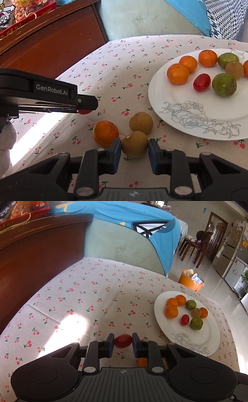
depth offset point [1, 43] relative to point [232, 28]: -0.333 m.
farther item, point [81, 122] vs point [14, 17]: Point [14, 17].
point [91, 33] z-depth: 0.487 m.
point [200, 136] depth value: 0.149 m.
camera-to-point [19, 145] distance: 0.255 m.
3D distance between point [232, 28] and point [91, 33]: 0.653 m.
